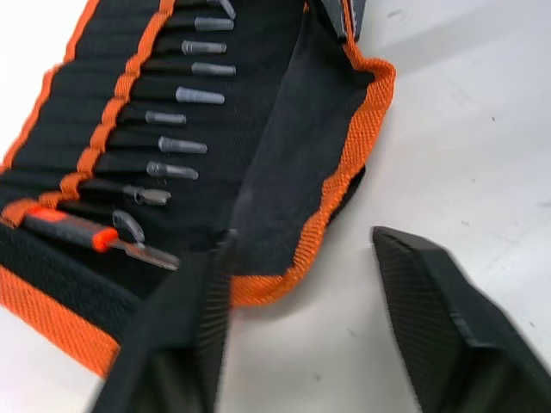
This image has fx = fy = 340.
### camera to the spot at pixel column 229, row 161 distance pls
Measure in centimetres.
~12.6 cm.

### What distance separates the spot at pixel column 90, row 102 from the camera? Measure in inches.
~6.0 in.

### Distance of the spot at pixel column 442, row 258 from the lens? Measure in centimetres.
~7.2 cm.

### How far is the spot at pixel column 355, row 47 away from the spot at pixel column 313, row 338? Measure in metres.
~0.099 m.

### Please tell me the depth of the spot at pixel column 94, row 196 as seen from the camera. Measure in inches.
~5.1 in.

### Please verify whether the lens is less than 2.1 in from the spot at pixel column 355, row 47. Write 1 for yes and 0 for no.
0

